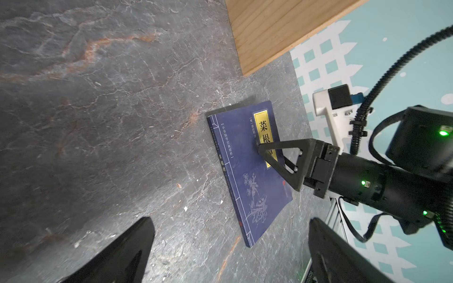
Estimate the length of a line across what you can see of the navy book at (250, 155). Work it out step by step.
Actual span: about 18.6 cm
Edges: (238, 108), (269, 225)
Apparent span = sqrt((269 - 238)^2 + (225 - 108)^2) = 121 px
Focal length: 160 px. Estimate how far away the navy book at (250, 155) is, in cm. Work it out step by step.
Depth = focal length * actual span / apparent span = 160 * 18.6 / 121 = 24.6 cm
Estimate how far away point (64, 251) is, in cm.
11.2
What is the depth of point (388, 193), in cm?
18.4
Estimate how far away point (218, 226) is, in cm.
20.3
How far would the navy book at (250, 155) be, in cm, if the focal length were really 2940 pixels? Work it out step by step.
Depth = focal length * actual span / apparent span = 2940 * 18.6 / 121 = 451.9 cm
